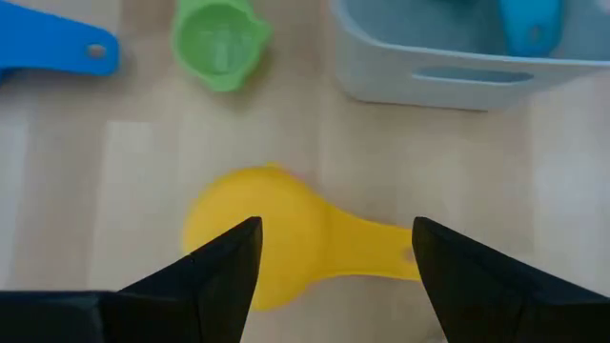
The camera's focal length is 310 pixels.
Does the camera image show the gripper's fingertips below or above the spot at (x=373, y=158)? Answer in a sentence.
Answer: The gripper's fingertips appear below the spot at (x=373, y=158) in the camera image.
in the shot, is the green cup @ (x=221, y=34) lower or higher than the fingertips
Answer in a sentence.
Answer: In the shot, the green cup @ (x=221, y=34) appears higher than the fingertips.
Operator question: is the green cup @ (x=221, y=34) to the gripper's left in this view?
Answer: Yep
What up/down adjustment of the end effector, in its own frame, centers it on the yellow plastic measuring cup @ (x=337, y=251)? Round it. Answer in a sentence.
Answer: Measured in the wrist cam image, the yellow plastic measuring cup @ (x=337, y=251)'s vertical distance from the end effector's aim line is 5 centimetres down.
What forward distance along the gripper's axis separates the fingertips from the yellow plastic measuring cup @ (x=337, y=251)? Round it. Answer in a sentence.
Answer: To be level with the yellow plastic measuring cup @ (x=337, y=251), the gripper must still advance 6 centimetres.
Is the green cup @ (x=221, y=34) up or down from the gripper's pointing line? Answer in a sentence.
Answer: For pointing at the green cup @ (x=221, y=34), the required vertical shift in the gripper frame is up.
